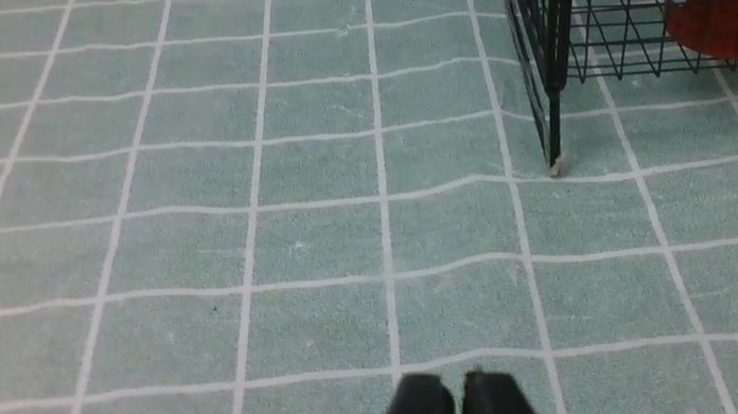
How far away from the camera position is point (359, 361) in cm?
29.4

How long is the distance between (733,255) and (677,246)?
0.061ft

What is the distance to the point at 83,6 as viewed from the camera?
18.56 inches

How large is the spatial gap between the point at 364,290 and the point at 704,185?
13.3 centimetres

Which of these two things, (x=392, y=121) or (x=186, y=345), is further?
(x=392, y=121)

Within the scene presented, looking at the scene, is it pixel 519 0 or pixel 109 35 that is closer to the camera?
pixel 519 0

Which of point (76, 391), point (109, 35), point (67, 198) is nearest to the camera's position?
point (76, 391)

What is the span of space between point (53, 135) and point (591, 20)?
238mm

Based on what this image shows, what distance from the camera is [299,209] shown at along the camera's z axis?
0.350m

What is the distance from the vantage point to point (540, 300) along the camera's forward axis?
12.12 inches

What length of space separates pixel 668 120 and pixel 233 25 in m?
0.204

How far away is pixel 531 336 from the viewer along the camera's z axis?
297 millimetres

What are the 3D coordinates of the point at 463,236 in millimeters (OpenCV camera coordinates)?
(33, 10, 333)

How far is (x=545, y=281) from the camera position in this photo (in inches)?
12.36

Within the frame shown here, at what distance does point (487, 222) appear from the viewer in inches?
13.27

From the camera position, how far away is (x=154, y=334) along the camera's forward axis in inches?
12.17

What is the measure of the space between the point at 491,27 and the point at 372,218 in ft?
0.452

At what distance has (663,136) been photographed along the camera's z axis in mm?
367

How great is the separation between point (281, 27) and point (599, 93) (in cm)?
15.1

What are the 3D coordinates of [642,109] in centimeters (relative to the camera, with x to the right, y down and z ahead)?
(11.0, -4.0, 38.1)

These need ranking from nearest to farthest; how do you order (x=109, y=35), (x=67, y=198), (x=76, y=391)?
(x=76, y=391) → (x=67, y=198) → (x=109, y=35)

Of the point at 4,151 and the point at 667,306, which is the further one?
the point at 4,151

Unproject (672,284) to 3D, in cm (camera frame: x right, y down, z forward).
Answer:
(10.0, 2.6, 30.9)
